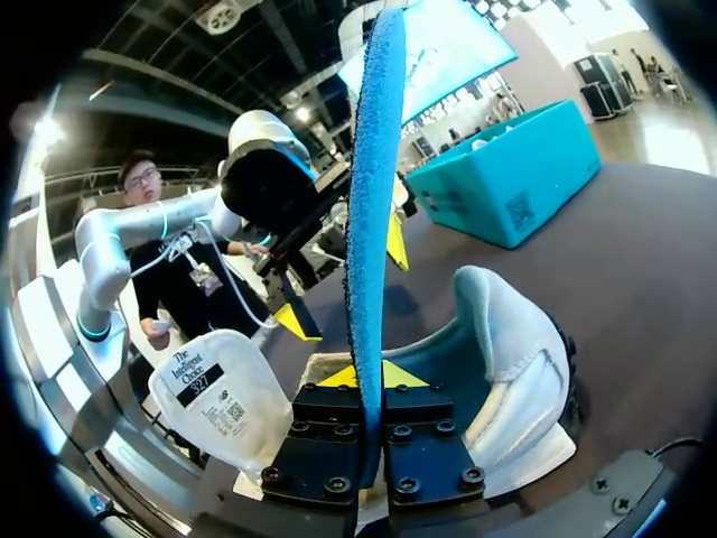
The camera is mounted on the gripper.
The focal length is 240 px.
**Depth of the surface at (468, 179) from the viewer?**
The distance between the lens and the surface at (468, 179) is 274 mm.

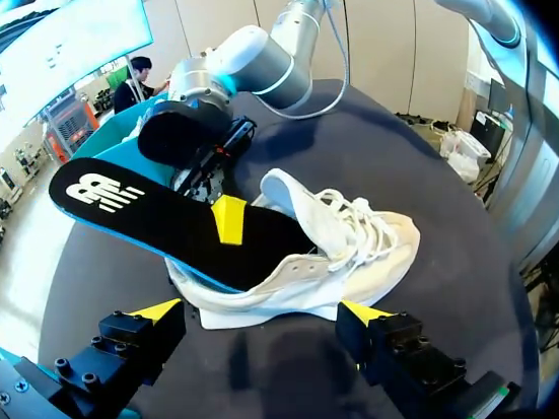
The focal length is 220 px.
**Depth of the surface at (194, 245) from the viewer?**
The distance between the lens and the surface at (194, 245) is 148 mm.

